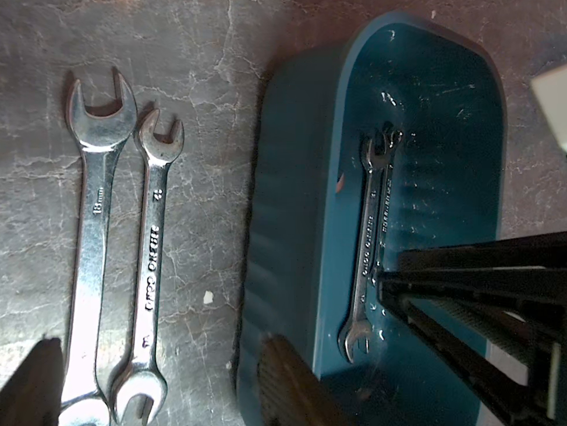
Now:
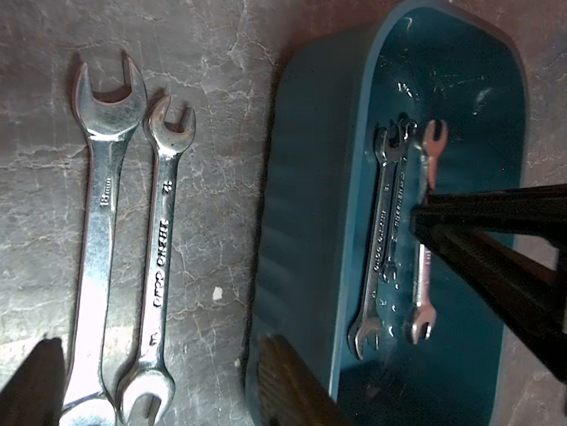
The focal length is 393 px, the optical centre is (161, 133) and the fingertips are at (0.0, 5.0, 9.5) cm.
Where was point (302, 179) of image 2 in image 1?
[286, 188]
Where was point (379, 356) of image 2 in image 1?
[370, 360]
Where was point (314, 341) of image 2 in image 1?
[297, 342]
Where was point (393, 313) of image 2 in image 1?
[383, 317]
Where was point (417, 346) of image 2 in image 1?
[408, 349]
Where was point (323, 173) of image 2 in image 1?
[304, 183]
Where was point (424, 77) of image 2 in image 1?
[408, 87]
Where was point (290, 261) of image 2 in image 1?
[277, 266]
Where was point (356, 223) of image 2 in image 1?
[339, 231]
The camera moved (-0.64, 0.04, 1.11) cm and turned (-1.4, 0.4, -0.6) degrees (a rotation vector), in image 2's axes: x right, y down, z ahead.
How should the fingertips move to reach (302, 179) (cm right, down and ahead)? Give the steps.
In image 1: (286, 188)
Lens distortion: small
Without the rotation = (286, 188) rotated by (1.4, -0.4, 0.6) degrees = (282, 179)
Parallax in x = 282 - 302 = -20 px
Pixels from centre = 282 - 161 = 121 px
Depth = (focal length * move right - pixels from centre * move ahead) / parallax = (393 * (-0.64) - 121 * 1.11) / (-20) = (-251.52 - 134.31) / (-20) = -385.83 / (-20) = 19.3 cm
Right of the camera: about 6.9 cm
Down from the camera: about 2.1 cm
Offset = (right, down, depth) - fingertips = (6.9, 2.1, 19.3) - (0.0, 5.0, 9.5) = (6.9, -2.9, 9.8) cm
If I closed now, would that point be between the fingertips? no
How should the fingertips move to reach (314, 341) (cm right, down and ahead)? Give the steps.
In image 1: (297, 342)
Lens distortion: small
Without the rotation = (297, 342) rotated by (1.4, -0.4, 0.6) degrees = (290, 331)
Parallax in x = 290 - 314 = -24 px
Pixels from centre = 290 - 161 = 129 px
Depth = (focal length * move right - pixels from centre * move ahead) / parallax = (393 * (-0.64) - 129 * 1.11) / (-24) = (-251.52 - 143.19) / (-24) = -394.71 / (-24) = 16.4 cm
Right of the camera: about 6.4 cm
Down from the camera: about 8.2 cm
Offset = (right, down, depth) - fingertips = (6.4, 8.2, 16.4) - (0.0, 5.0, 9.5) = (6.4, 3.2, 6.9) cm
If I closed now, would that point be between the fingertips? no
